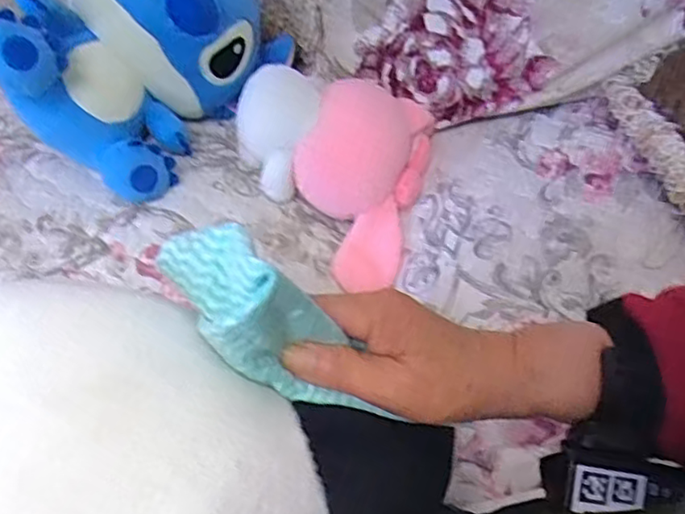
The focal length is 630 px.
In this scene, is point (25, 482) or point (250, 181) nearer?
point (25, 482)

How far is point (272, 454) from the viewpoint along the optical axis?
26.9cm

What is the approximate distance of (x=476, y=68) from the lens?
0.741 metres

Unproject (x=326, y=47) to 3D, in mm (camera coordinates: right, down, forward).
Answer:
(-20, -271, 813)

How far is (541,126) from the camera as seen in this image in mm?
779

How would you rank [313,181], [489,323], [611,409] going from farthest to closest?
[313,181]
[489,323]
[611,409]

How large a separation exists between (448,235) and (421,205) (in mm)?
57

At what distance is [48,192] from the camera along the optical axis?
69.6 cm

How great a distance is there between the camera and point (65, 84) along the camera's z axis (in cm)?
65.0

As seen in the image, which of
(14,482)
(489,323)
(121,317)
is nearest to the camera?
(14,482)

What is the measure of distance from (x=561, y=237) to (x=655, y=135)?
156 mm

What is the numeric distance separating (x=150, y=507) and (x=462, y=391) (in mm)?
152

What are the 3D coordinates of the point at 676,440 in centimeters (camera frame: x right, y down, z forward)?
(16.4, 9.0, 30.9)

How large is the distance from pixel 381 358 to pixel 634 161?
527 millimetres

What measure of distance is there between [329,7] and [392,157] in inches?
8.38

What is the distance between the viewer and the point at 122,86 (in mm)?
694

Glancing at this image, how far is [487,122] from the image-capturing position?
0.780m

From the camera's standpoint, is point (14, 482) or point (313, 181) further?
point (313, 181)

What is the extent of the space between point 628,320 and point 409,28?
0.528 meters

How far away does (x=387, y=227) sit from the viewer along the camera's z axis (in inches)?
28.12

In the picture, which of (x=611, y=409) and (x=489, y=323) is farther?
(x=489, y=323)

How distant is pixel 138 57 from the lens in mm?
677

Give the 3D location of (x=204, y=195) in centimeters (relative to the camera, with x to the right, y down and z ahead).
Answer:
(-15.5, -6.9, 70.7)
